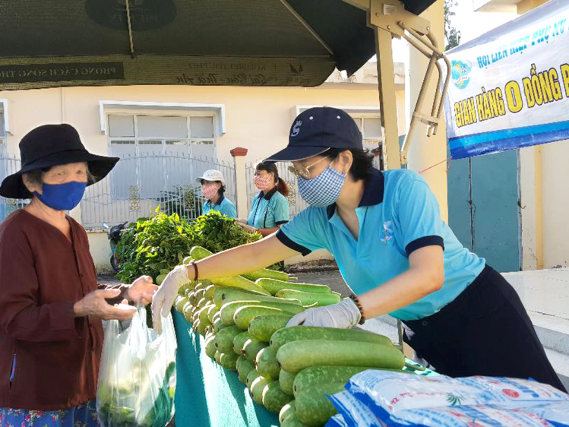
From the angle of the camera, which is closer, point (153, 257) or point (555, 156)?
point (153, 257)

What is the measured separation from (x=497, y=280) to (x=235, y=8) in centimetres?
221

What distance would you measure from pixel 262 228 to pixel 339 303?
4.55 m

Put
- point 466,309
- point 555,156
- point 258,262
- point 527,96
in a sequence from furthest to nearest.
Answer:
1. point 555,156
2. point 527,96
3. point 258,262
4. point 466,309

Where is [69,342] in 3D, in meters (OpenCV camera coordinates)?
(-0.86, 0.51, 2.28)

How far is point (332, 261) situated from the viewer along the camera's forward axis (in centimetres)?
1413

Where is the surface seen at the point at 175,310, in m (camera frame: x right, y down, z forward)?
(-0.74, 0.66, 3.87)

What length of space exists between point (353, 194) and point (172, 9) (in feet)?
6.44

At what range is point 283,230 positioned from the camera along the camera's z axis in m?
2.56

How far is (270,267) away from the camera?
16.6ft

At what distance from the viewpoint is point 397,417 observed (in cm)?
107

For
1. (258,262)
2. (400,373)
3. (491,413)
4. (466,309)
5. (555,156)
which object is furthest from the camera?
(555,156)

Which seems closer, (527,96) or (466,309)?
(466,309)

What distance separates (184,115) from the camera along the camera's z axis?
14.7m

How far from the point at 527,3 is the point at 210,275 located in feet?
25.5

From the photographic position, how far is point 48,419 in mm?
2229

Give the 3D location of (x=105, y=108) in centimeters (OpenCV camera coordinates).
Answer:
(-437, -257, 1398)

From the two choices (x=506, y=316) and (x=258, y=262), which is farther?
(x=258, y=262)

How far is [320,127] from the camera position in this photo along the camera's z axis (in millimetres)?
1986

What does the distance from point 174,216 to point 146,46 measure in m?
1.59

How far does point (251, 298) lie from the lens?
2.75 metres

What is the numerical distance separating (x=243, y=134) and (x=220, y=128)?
0.61 metres

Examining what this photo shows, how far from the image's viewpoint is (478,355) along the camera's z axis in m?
2.08
